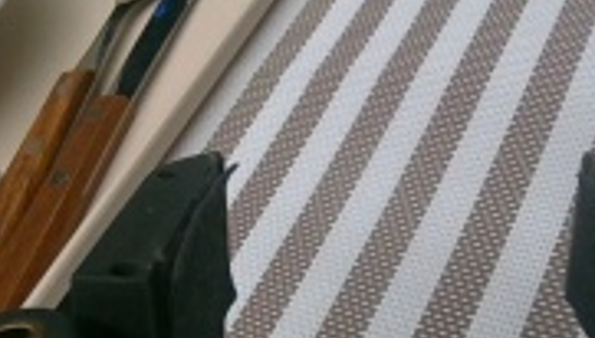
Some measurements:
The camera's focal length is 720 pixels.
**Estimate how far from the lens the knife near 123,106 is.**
about 24.1 cm

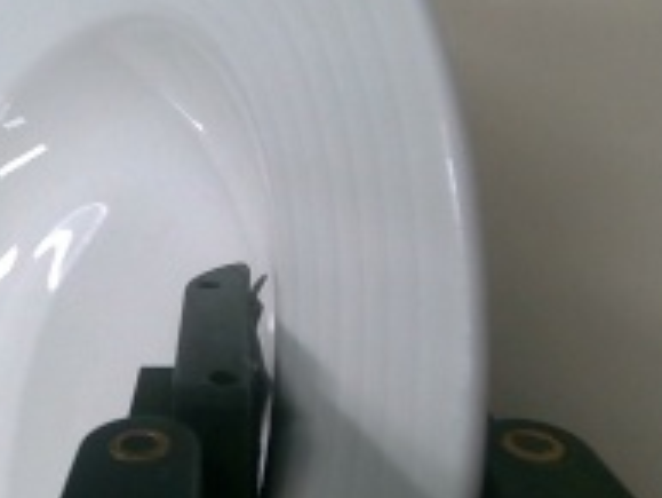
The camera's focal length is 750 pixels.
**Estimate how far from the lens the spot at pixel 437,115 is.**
about 7.1 cm

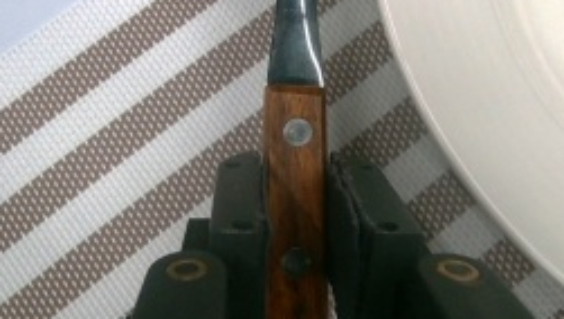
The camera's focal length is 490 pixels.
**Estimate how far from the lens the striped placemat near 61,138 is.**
about 13.3 cm

